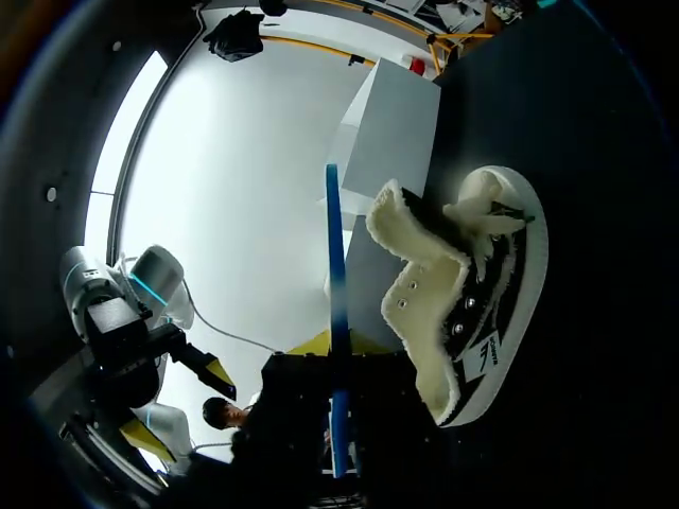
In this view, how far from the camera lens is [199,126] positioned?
125.2 centimetres

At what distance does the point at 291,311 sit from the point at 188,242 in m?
0.914

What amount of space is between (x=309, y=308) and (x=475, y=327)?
1537mm

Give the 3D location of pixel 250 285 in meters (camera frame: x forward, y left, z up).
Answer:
(1.468, 0.633, -0.233)

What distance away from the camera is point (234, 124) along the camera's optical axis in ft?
4.330

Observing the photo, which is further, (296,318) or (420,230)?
(296,318)

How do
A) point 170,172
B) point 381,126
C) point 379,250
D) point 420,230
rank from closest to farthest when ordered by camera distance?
point 420,230
point 381,126
point 379,250
point 170,172

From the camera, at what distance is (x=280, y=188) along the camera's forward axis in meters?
1.456

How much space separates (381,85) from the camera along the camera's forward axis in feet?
1.016

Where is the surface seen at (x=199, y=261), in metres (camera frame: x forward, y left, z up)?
(1.360, 1.002, -0.063)

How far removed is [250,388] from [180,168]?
6.147 feet

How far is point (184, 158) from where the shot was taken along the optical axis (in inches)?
49.42

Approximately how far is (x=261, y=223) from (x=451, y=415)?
1500 millimetres

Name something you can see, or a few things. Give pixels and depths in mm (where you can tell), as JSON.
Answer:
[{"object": "shoe", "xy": [466, 306], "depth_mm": 123}, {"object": "insole", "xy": [336, 318]}]

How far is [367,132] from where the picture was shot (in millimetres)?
320

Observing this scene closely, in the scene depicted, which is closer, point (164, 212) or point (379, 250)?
point (379, 250)

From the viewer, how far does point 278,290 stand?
4.984 ft

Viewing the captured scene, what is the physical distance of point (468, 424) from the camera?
0.147 m
